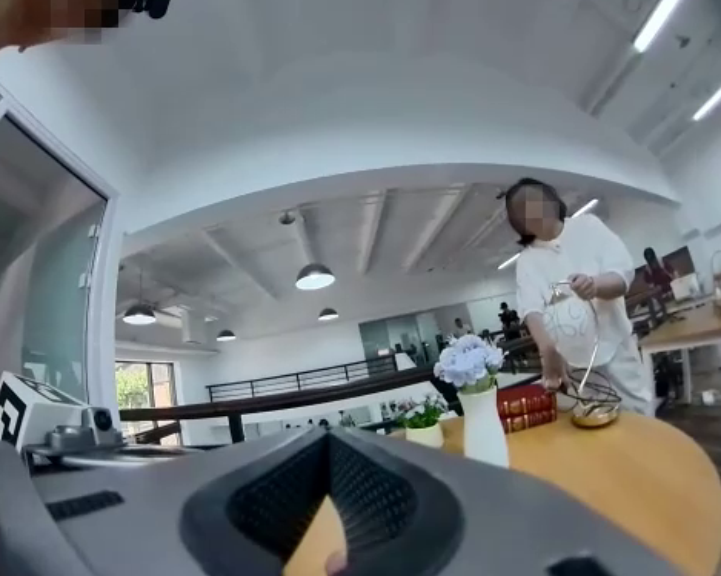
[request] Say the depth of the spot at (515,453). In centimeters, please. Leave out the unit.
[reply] 44.3
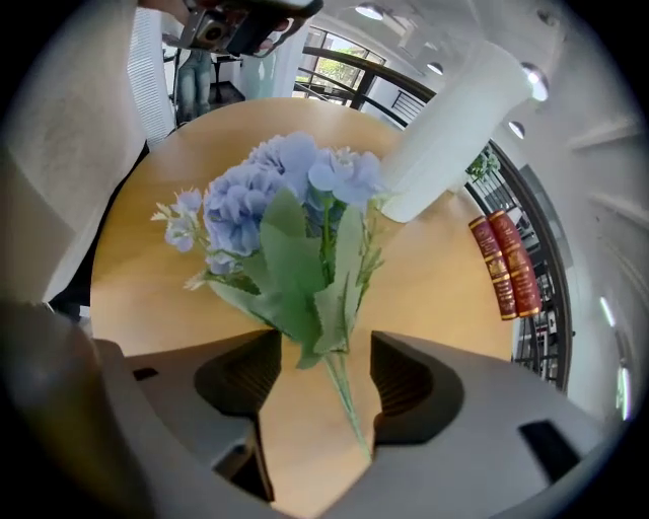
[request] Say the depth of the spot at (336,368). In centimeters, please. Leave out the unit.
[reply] 11.2
